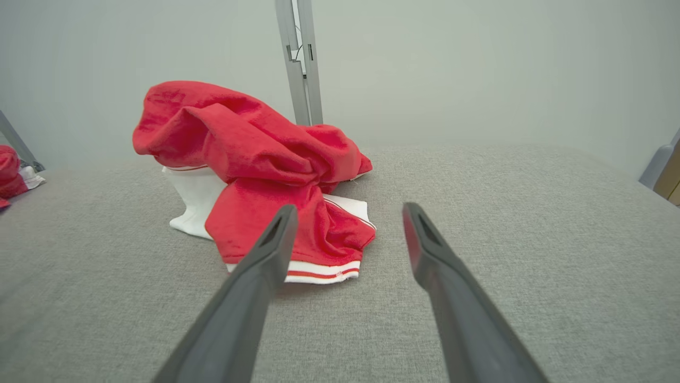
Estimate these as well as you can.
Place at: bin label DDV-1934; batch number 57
[request] Out of the spot at pixel column 567, row 43 and the spot at pixel column 115, row 198, which is closer in?
[reply] The spot at pixel column 115, row 198
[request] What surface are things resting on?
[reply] They are resting on a grey, fabric-like surface.
[request] Which of the spot at pixel column 390, row 48 and the spot at pixel column 475, row 136 is at the front, depth-wise?
[reply] The spot at pixel column 390, row 48
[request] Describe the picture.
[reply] A crumpled red garment with white striped trim lies on a grey fabric-like surface in front of two gripper fingers, with another red and white item at the left edge and a pale wall behind.
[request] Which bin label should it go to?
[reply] It should go to bin label DDV-1934.
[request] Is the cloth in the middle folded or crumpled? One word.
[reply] Crumpled
[request] Which has the lower depth value, the garment located at column 265, row 169 or the spot at pixel column 491, row 185?
[reply] The garment located at column 265, row 169
